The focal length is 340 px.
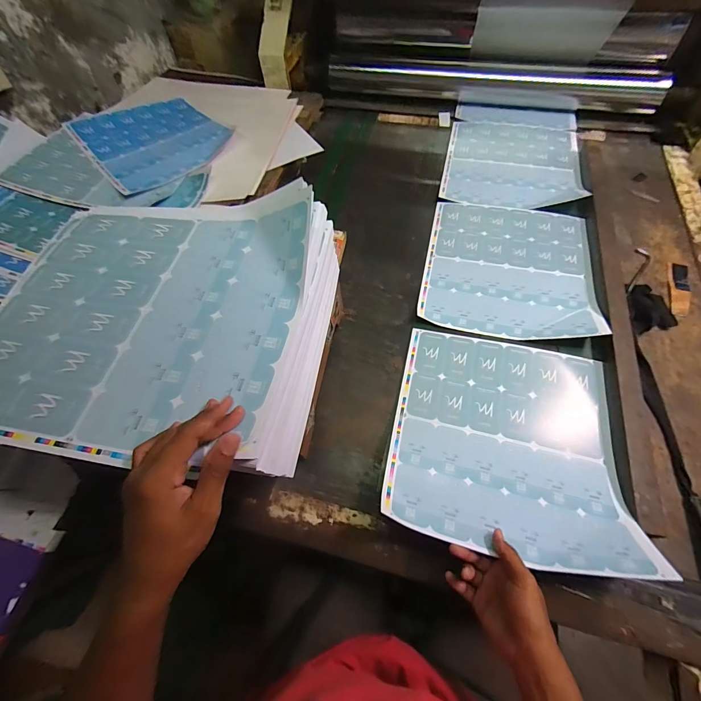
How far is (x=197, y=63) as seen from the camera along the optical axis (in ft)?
4.036

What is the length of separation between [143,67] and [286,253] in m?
1.210

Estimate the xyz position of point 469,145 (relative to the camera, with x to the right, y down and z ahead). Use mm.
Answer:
(357, -614, 1022)

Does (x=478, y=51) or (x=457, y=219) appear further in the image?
(x=478, y=51)

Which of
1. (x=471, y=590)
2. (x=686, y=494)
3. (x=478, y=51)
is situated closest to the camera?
(x=471, y=590)

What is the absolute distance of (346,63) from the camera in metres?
1.192

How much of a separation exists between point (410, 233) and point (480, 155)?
0.397 meters

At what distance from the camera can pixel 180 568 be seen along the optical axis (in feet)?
0.880

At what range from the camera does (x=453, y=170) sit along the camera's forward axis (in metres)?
0.963

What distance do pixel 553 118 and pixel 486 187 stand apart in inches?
15.71

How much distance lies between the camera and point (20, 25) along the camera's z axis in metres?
0.790

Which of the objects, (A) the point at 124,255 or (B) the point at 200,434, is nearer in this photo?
(B) the point at 200,434

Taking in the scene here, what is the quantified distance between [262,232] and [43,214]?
2.170 feet

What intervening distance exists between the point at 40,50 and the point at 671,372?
157.7cm

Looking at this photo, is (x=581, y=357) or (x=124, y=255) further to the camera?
(x=581, y=357)

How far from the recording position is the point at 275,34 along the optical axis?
3.283 feet

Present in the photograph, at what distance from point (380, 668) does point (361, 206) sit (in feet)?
2.949

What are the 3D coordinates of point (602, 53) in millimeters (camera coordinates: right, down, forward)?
(753, -890, 1021)

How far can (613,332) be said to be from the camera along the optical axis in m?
0.636

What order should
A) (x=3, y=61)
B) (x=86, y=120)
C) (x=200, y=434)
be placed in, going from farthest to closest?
(x=86, y=120)
(x=3, y=61)
(x=200, y=434)

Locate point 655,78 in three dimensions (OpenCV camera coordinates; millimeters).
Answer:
(868, -773, 971)

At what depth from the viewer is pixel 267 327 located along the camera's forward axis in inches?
15.38

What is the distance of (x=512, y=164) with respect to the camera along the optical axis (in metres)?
0.958
